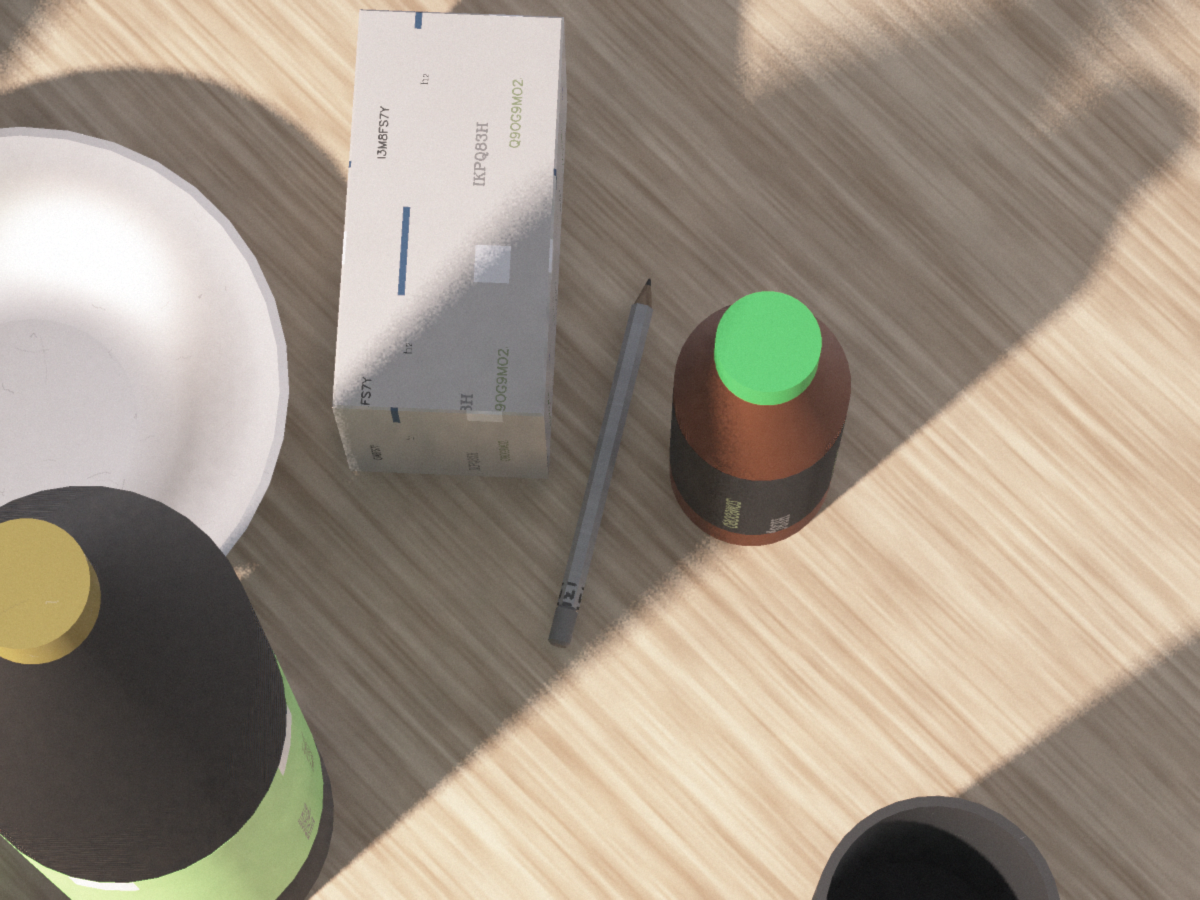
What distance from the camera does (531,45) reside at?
1.034 m

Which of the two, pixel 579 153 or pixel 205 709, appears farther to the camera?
pixel 579 153

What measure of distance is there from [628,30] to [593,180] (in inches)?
2.15

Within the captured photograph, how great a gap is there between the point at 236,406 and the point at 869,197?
8.62 inches

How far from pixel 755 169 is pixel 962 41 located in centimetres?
8.3

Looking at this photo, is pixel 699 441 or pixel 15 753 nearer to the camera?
pixel 15 753

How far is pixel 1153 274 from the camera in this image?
1.090 m

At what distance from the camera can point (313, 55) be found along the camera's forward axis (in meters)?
1.112

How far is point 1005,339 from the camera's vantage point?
1.084 meters

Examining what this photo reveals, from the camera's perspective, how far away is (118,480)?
3.504 feet

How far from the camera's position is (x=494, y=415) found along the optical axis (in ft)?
3.293

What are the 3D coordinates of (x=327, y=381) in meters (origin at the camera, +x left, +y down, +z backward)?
(0.088, -0.022, -1.081)

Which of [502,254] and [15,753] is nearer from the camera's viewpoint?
[15,753]

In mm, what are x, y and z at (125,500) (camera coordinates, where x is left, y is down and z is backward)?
(117, 12, -821)

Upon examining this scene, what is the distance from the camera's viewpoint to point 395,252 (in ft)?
3.334

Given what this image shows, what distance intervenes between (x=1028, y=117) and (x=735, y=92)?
0.097 m

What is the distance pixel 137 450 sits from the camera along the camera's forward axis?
1.071 meters

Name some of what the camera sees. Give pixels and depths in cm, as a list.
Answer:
- box (452, 244): 101.7 cm
- bottle (757, 419): 96.1 cm
